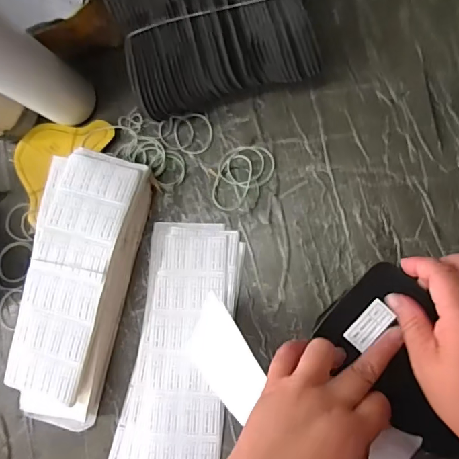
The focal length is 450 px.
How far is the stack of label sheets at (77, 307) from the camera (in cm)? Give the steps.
Opposite edges: (107, 155), (39, 421)
Real span ≈ 29.9 cm
Span in the image = sqrt((107 - 39)^2 + (421 - 155)^2) = 275 px
Depth = focal length * real span / span in the image = 450 * 29.9 / 275 = 48.9 cm
